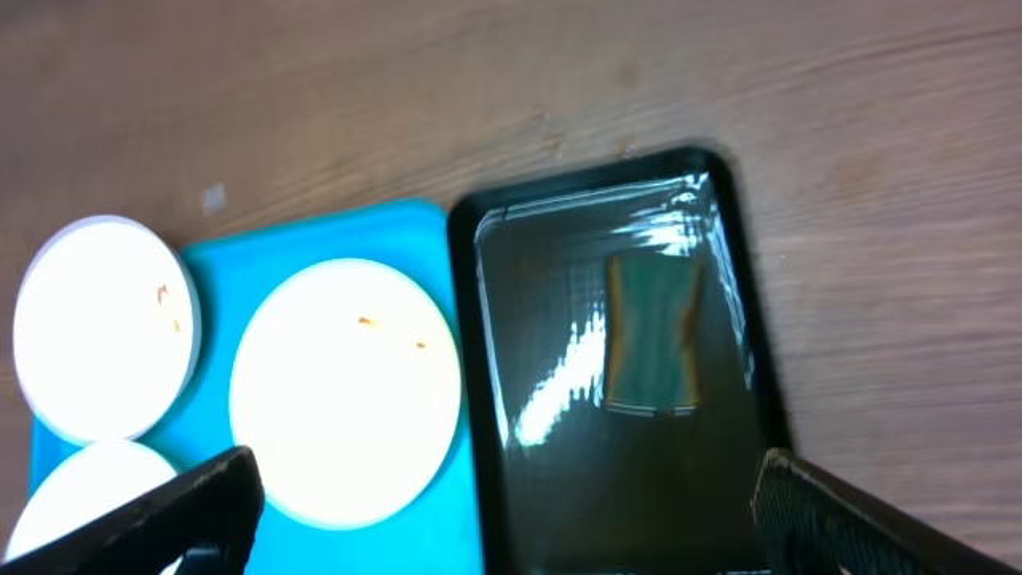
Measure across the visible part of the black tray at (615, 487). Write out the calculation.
Actual size ≈ 19.6 cm
Edge pixels: (469, 387), (769, 353)
Size in pixels = √((769 − 469)² + (387 − 353)²) = 302 px
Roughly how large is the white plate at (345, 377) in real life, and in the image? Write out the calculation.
Actual size ≈ 19.2 cm
Edge pixels: (345, 259), (345, 527)
Size in pixels = 527 − 259 = 268 px
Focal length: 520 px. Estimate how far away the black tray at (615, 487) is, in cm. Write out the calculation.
Distance from the camera = focal length × actual size / size in pixels = 520 × 19.6 / 302 = 33.7 cm
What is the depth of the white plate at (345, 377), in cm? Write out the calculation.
Distance from the camera = focal length × actual size / size in pixels = 520 × 19.2 / 268 = 37.3 cm
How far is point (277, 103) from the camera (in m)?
0.457
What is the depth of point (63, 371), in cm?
44.9
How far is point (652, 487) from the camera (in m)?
0.327
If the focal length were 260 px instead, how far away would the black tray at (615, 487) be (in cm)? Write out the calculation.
Distance from the camera = focal length × actual size / size in pixels = 260 × 19.6 / 302 = 16.9 cm
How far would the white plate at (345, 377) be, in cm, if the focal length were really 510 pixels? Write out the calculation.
Distance from the camera = focal length × actual size / size in pixels = 510 × 19.2 / 268 = 36.5 cm
